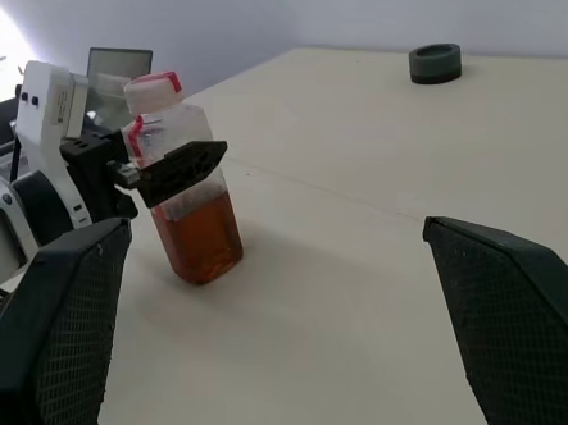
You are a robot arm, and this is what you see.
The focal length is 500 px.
Along its longest axis, the white cap at <154, 91> measures 4 cm.
The estimated depth of the white cap at <154, 91> from the camera is 33 cm.
To fit around the white cap at <154, 91>, the fingers should spread 2 cm.
Between the bottle at <195, 224> and the white cap at <154, 91>, the distance is 10 cm.
